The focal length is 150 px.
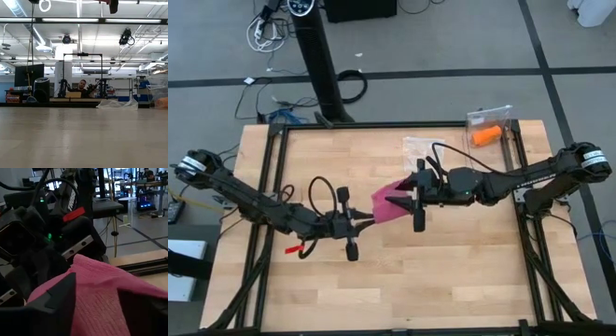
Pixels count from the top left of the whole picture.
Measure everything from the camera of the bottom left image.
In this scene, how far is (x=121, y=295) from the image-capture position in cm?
9.4

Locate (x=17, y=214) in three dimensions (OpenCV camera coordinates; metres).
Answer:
(-0.083, -0.047, 0.189)

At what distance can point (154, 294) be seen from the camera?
0.07 m

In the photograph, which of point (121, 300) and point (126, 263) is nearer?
point (121, 300)

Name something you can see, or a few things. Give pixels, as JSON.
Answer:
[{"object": "strip", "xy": [96, 298]}]

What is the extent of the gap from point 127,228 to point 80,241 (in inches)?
144.57

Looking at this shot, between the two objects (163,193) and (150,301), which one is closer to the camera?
(150,301)

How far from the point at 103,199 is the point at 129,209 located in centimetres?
366.7

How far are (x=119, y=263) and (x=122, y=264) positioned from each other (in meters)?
0.02

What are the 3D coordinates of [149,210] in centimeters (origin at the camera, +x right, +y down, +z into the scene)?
(204.9, -130.5, 475.6)

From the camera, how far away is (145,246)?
2.70m

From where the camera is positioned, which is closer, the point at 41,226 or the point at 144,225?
the point at 41,226

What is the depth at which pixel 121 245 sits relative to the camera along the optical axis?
9.352ft

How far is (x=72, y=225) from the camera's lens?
196 mm

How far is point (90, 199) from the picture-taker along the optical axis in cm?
48.0

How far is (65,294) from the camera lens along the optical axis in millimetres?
71

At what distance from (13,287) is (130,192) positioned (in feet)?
16.83

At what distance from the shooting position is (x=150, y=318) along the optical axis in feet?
0.21
